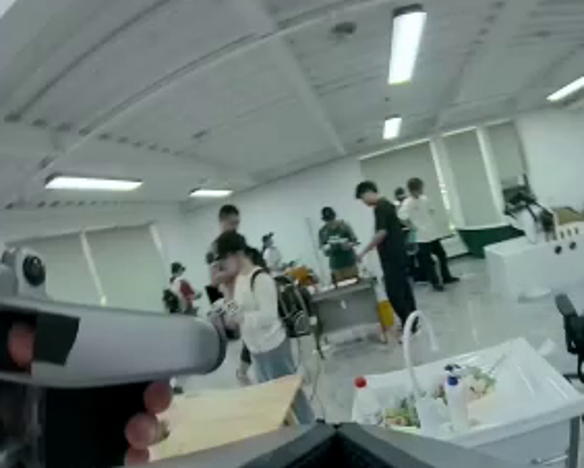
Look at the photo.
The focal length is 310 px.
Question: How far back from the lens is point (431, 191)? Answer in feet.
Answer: 12.1ft

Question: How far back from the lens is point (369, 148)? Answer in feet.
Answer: 12.8ft

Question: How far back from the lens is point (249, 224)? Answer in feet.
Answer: 13.8ft

